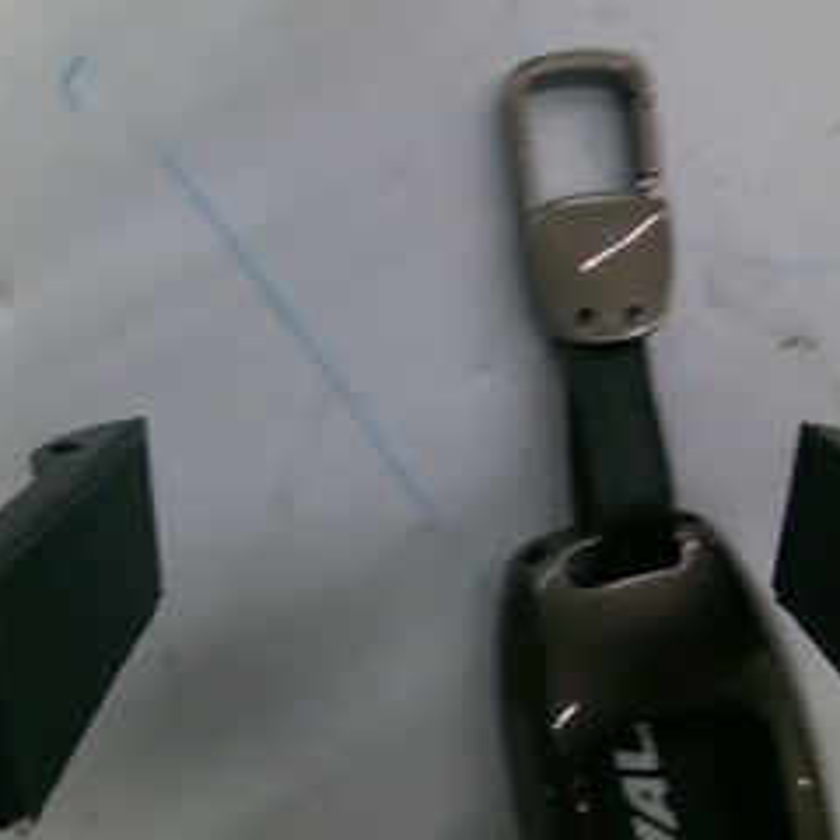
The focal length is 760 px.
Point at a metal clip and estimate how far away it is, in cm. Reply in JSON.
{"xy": [596, 236], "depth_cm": 10.4}
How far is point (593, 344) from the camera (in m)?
0.105
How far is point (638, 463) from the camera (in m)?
0.102
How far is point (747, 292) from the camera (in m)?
0.111
